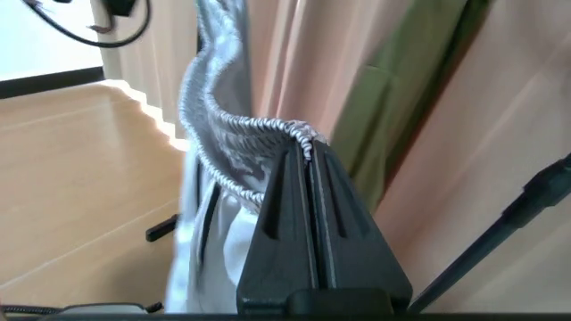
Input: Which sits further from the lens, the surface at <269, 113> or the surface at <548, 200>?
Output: the surface at <269, 113>
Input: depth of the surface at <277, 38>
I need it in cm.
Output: around 70.7 cm
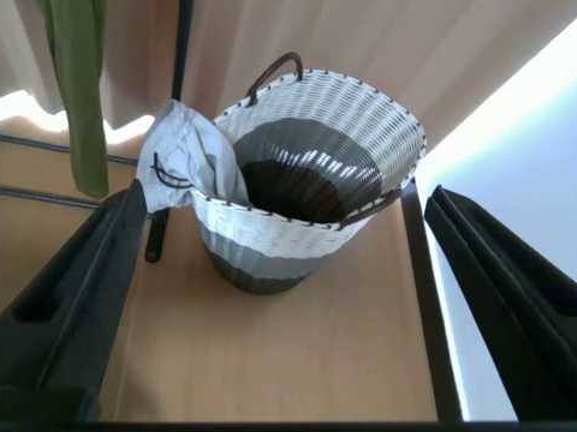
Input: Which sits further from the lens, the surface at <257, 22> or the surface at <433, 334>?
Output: the surface at <433, 334>
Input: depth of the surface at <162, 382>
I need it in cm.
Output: around 86.9 cm
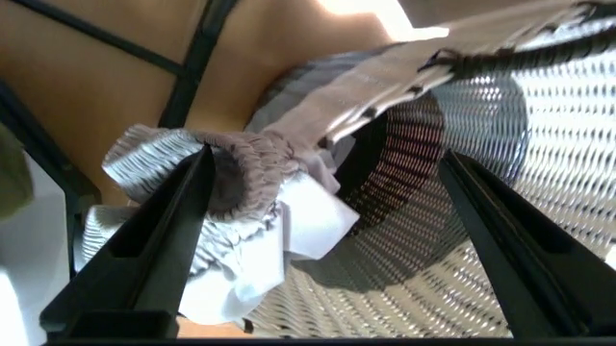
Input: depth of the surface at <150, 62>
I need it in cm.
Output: around 48.3 cm
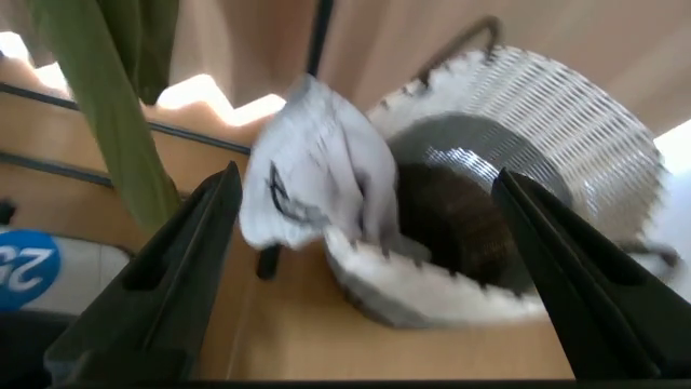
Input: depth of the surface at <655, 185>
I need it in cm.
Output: around 51.7 cm
